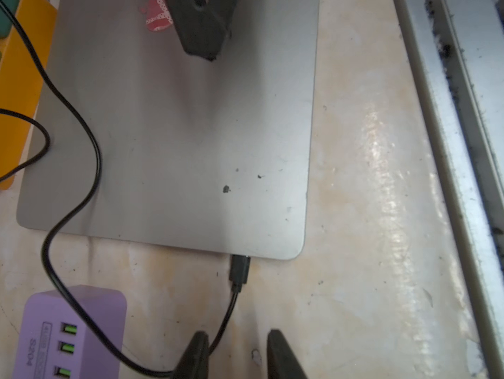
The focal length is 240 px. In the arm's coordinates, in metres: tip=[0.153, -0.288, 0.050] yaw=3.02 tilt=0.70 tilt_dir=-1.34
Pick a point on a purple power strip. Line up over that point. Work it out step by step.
Purple power strip: pixel (70, 351)
Spot straight below the gripper: (255, 316)
Offset right in the picture ~ -0.101 m
Offset up in the picture ~ -0.017 m
Picture right, in the arm's axes = (cos(yaw), sin(yaw)) = (cos(3.02), sin(3.02)) = (-0.993, 0.121)
Picture up, in the arm's axes = (-sin(yaw), cos(yaw)) = (-0.121, -0.993)
Move = offset right * picture right + offset up * picture up = -0.101 * (-0.993, 0.121) + (-0.017) * (-0.121, -0.993) = (0.102, 0.005) m
New position = tip + move = (0.153, -0.288) + (0.102, 0.005) = (0.255, -0.283) m
Distance to move = sqrt(0.102**2 + 0.005**2) = 0.102 m
Lined up before the move (within 0.02 m)? 0.102 >= 0.02, so no
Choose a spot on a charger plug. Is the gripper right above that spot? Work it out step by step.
Charger plug: pixel (239, 273)
Spot straight below the gripper: (255, 316)
Offset right in the picture ~ -0.008 m
Offset up in the picture ~ 0.023 m
Picture right, in the arm's axes = (cos(yaw), sin(yaw)) = (cos(3.02), sin(3.02)) = (-0.993, 0.121)
Picture up, in the arm's axes = (-sin(yaw), cos(yaw)) = (-0.121, -0.993)
Move = offset right * picture right + offset up * picture up = -0.008 * (-0.993, 0.121) + 0.023 * (-0.121, -0.993) = (0.005, -0.024) m
New position = tip + move = (0.153, -0.288) + (0.005, -0.024) = (0.158, -0.312) m
Distance to move = sqrt(0.005**2 + (-0.024)**2) = 0.025 m
Lined up (within 0.02 m)? 0.025 >= 0.02, so no
